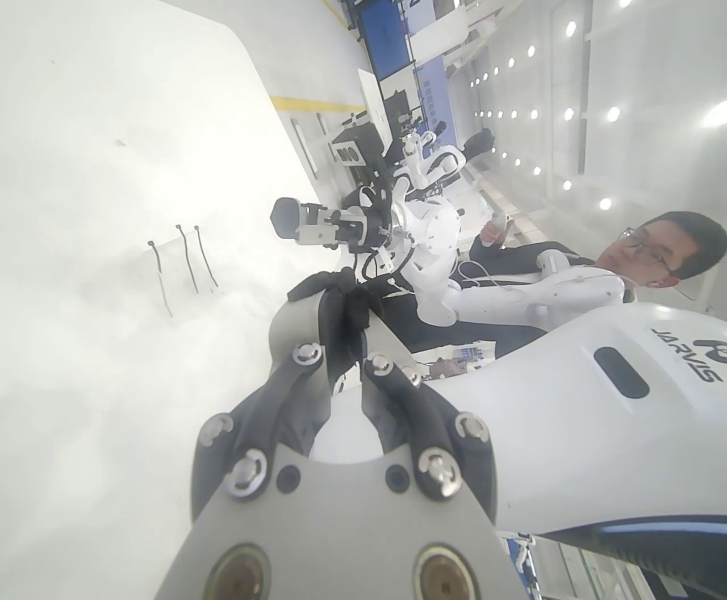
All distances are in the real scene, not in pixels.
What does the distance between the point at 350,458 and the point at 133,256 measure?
0.42 meters

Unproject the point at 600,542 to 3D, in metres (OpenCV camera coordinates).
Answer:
(0.271, 0.264, 0.273)

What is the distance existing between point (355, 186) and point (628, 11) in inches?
161.76

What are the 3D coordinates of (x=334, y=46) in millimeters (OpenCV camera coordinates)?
(-227, -3709, 3731)

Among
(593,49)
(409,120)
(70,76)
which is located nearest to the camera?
(70,76)

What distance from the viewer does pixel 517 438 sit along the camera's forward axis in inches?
12.38

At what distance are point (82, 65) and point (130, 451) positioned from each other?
438mm

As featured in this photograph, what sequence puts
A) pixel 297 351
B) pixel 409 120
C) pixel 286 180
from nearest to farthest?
pixel 297 351 < pixel 286 180 < pixel 409 120

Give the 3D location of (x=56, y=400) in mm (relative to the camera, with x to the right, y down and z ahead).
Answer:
(-257, 90, 221)

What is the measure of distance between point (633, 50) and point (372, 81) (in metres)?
3.85

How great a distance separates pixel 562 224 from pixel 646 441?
591.4 cm

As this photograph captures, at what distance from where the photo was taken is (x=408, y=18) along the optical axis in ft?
15.28

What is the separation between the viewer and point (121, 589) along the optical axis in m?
0.23

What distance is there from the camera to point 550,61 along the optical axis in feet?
14.05

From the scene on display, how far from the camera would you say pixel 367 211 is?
360mm

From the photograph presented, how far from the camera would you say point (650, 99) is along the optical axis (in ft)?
10.60

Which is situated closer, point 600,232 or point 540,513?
point 540,513

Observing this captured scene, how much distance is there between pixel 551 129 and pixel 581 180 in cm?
111.2

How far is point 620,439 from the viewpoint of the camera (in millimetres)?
254

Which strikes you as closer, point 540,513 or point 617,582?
point 540,513

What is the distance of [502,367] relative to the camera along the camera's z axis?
0.40 meters

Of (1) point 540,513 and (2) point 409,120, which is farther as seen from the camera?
(2) point 409,120

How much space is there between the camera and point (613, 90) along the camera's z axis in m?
3.58
